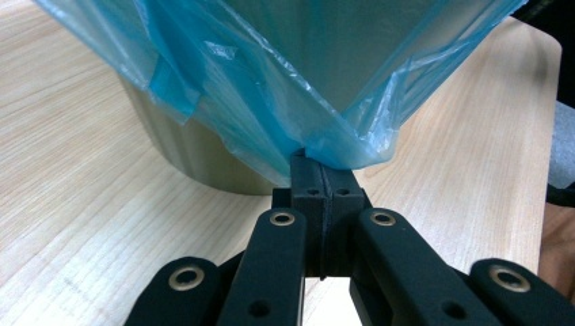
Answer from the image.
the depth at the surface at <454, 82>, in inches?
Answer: 11.4in
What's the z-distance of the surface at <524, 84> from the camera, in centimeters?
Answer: 30.9cm
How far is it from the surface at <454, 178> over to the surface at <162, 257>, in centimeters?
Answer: 20.8cm
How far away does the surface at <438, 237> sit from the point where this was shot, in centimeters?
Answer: 19.2cm
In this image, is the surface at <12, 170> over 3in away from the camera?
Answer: Yes
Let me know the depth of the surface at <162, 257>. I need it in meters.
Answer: 0.156m
